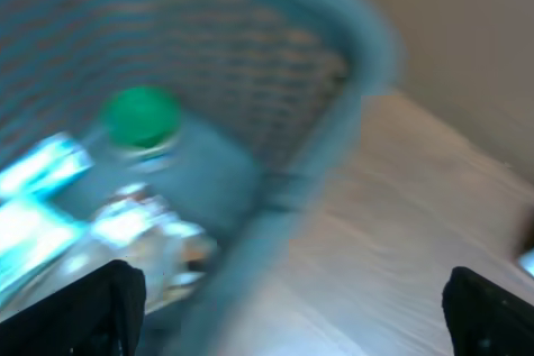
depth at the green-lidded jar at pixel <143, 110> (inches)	14.8
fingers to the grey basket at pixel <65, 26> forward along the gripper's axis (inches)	11.1
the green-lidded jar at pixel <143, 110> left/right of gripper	left
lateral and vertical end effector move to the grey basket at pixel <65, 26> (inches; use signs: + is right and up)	-8.2, 1.3
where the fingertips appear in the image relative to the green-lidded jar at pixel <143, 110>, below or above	below
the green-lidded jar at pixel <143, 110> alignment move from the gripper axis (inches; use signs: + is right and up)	-6.0, -2.0
